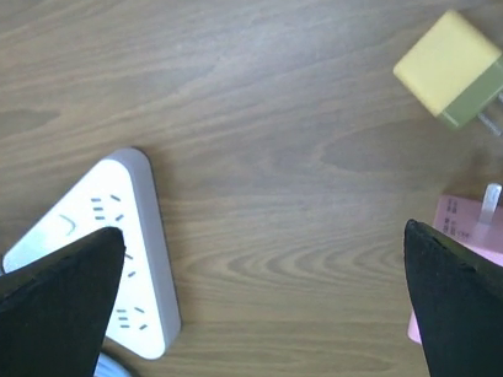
<question>From the camera's view, is it false that the yellow plug is to the left of the gripper?
A) yes
B) no</question>
<answer>A)</answer>
<question>If the pink cube adapter swapped spots with whatever lies at the centre of the frame, would the pink cube adapter head left or right?
A) right
B) left</question>
<answer>B)</answer>
<question>To centre the pink cube adapter by extending the frame, which side should I extend, right or left?
A) left
B) right</question>
<answer>B)</answer>
<question>If you covered the left half of this photo with your hand, would most of the yellow plug still be visible?
A) no
B) yes</question>
<answer>B)</answer>
